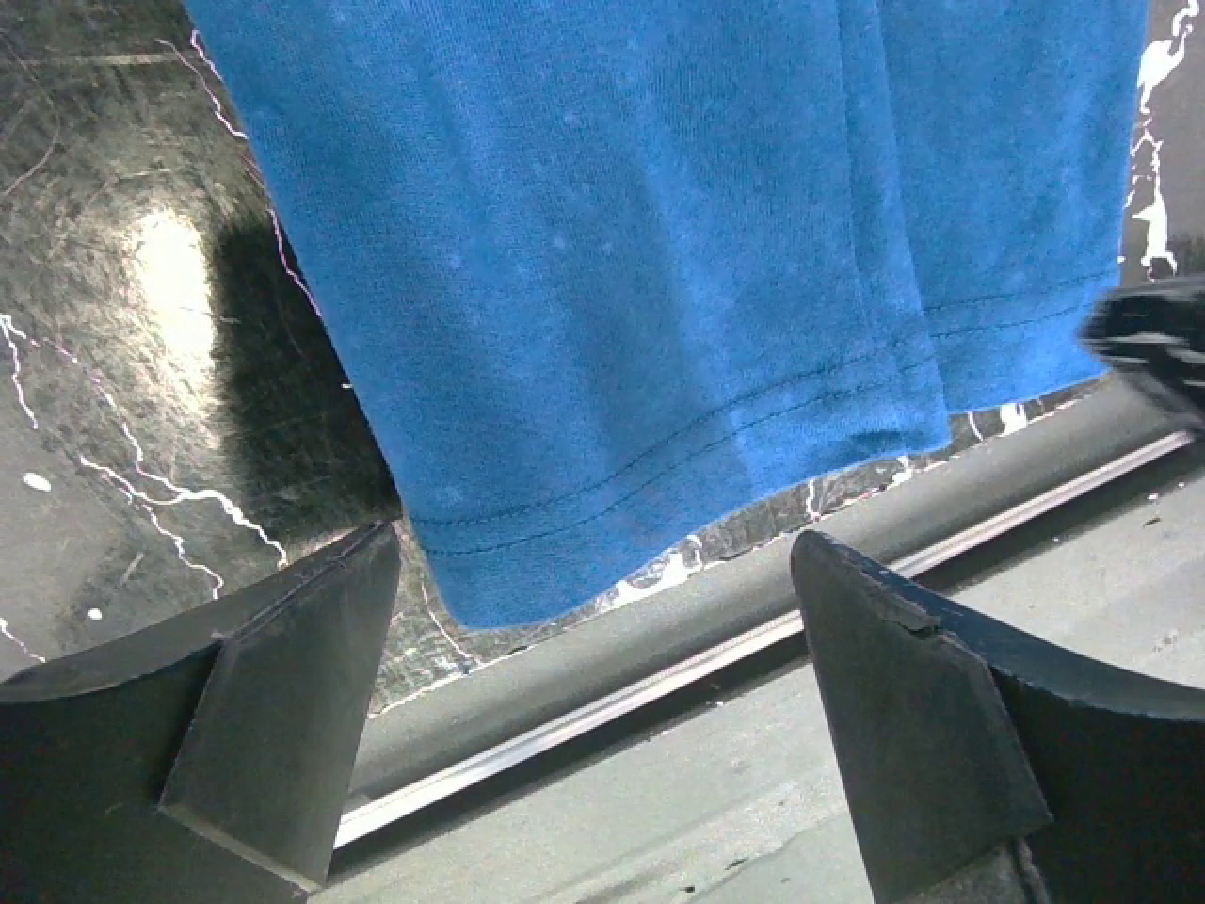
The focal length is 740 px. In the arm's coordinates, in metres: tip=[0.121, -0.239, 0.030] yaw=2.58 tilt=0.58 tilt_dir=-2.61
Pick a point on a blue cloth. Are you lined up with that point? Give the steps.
Blue cloth: pixel (654, 262)
Spot straight below the gripper: (595, 554)
Gap right in the image ≈ 0.013 m
Gap up in the image ≈ 0.057 m
Image right, in the arm's axes = (cos(yaw), sin(yaw)) = (cos(2.58), sin(2.58)) = (-0.846, 0.533)
Image up, in the arm's axes = (-sin(yaw), cos(yaw)) = (-0.533, -0.846)
Move = gap right * image right + gap up * image up = 0.013 * (-0.846, 0.533) + 0.057 * (-0.533, -0.846) = (-0.041, -0.041) m
Target = tip + move = (0.121, -0.239) + (-0.041, -0.041) = (0.080, -0.280) m
Length of the move = sqrt((-0.041)^2 + (-0.041)^2) = 0.058 m
Lined up (within 0.02 m)? 0.058 >= 0.02, so no
